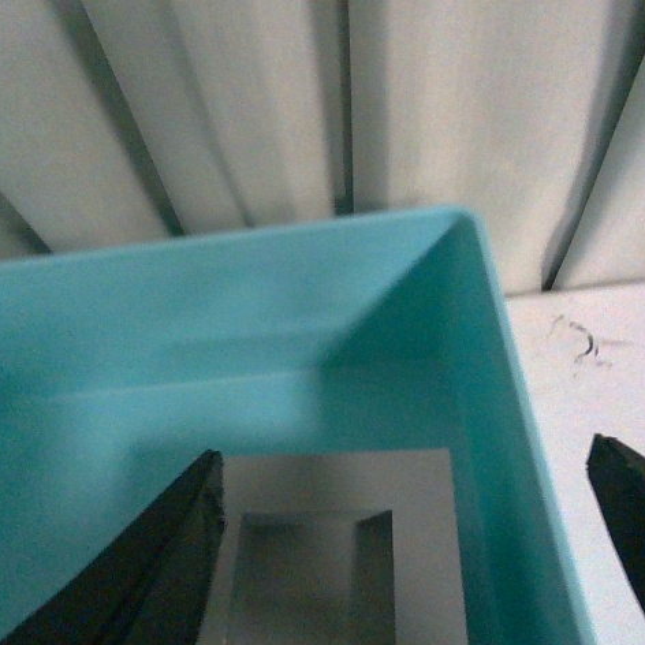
How far is it, along the gripper's heading, from the fingertips to the blue box at column 70, row 379? I need it in m. Roughly is fine.

0.18 meters

Is the blue box at column 70, row 379 to the gripper's left or to its right?

left

